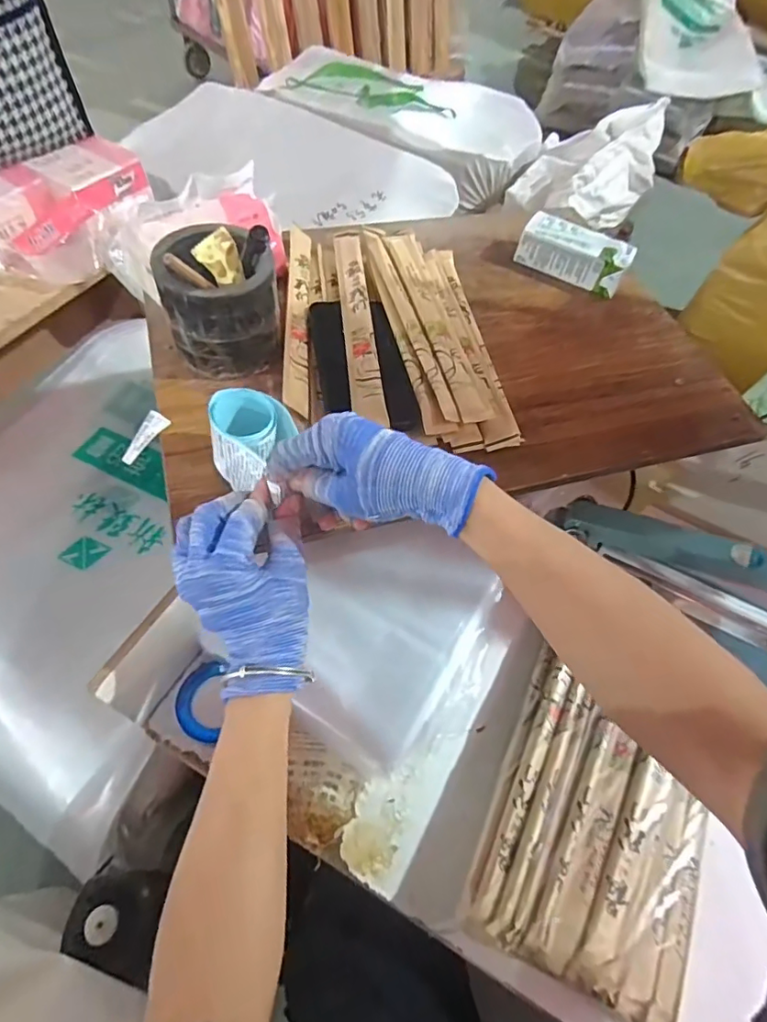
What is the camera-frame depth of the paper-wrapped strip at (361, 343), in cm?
50.9
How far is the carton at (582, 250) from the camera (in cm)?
59.8
